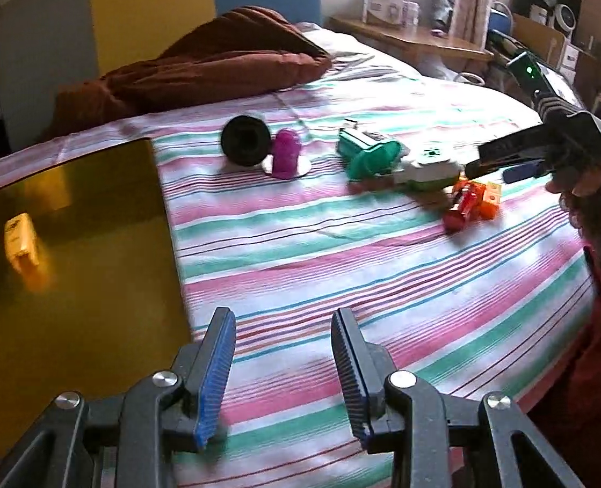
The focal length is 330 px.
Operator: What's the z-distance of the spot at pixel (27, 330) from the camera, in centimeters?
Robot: 19.3 cm
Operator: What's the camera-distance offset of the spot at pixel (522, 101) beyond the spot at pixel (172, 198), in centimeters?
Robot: 131.3 cm
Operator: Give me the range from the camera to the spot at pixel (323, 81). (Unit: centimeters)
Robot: 60.6 cm
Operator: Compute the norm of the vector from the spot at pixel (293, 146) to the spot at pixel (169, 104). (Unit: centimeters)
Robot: 26.7 cm
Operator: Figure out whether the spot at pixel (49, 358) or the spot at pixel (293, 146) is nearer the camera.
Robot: the spot at pixel (49, 358)
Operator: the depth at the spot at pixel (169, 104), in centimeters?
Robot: 46.6 cm
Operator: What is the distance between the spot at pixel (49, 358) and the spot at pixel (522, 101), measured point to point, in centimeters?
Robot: 238.0 cm
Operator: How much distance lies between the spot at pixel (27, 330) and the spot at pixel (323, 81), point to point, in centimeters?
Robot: 63.4 cm
